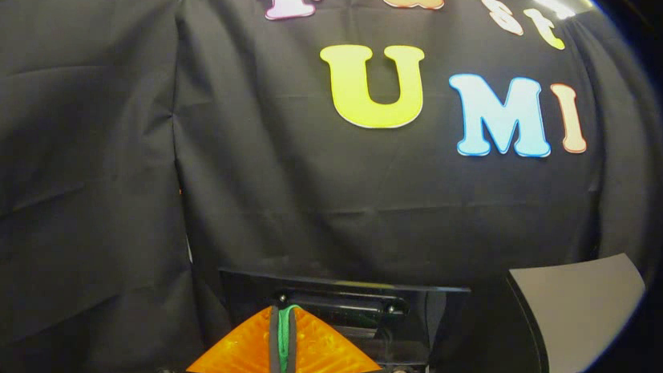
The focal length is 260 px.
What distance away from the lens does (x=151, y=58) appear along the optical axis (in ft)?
1.82

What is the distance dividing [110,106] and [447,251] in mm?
1105

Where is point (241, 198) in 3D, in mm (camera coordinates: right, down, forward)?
(-264, 40, 742)

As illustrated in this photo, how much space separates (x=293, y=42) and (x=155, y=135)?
53.5cm

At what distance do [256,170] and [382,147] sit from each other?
379 millimetres

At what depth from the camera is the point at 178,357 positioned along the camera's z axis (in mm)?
571

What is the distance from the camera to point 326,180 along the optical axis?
76.9cm

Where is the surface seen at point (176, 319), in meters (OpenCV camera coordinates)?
(-0.457, 0.470, 0.601)

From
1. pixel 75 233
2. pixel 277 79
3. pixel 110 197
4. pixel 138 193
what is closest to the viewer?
pixel 75 233

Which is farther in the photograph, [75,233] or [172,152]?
[172,152]

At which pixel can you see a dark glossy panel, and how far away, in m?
(330, 284), 0.302 m

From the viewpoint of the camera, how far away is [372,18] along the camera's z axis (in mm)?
700

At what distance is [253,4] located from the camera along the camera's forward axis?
67.2cm

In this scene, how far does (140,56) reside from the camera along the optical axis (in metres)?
0.52

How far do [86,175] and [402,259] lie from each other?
3.093 feet

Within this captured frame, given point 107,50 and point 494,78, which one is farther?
point 494,78

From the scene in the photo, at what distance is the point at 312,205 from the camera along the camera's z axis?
2.554ft

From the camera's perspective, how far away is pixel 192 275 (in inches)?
27.13
